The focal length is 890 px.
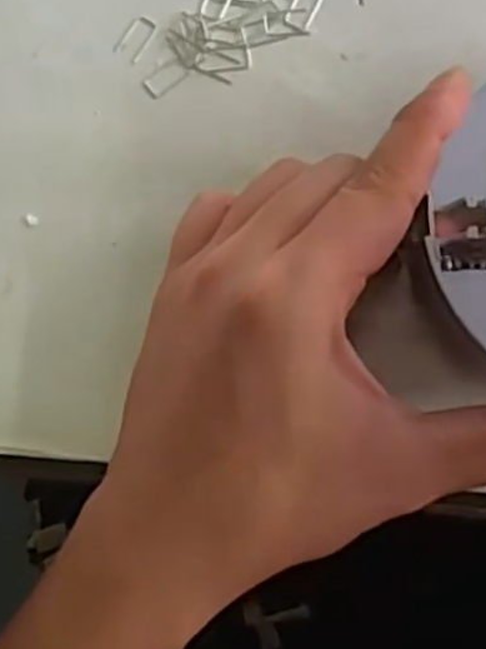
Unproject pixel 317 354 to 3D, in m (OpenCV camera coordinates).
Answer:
(0.019, 0.007, 0.229)

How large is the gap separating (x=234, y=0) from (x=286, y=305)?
0.427ft

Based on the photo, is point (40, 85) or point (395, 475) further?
point (40, 85)

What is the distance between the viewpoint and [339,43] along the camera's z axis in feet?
0.971

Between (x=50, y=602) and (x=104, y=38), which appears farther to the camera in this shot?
(x=104, y=38)

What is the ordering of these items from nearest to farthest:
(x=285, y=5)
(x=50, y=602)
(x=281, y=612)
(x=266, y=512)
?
(x=266, y=512) → (x=50, y=602) → (x=285, y=5) → (x=281, y=612)

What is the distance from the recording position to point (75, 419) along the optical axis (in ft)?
0.978

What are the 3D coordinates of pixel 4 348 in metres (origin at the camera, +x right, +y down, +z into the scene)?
(-0.081, 0.008, 0.302)

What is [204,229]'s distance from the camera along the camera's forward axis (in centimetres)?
27.5

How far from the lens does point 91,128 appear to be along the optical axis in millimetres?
301

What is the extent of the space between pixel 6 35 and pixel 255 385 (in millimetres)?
162

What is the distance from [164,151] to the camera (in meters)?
0.298

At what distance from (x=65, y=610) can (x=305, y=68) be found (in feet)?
0.611

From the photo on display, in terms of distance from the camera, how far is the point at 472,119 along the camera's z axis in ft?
0.889

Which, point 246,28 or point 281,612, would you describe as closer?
point 246,28

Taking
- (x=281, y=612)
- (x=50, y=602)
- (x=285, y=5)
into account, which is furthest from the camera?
(x=281, y=612)

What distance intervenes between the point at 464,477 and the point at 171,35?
0.173 metres

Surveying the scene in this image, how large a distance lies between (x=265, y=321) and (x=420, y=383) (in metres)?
0.083

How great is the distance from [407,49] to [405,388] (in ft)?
0.370

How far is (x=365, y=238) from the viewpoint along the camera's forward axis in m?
0.233

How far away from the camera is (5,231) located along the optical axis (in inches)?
11.88

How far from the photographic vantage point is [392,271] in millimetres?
290

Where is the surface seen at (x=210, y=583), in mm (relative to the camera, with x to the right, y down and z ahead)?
(-9, 67, 239)
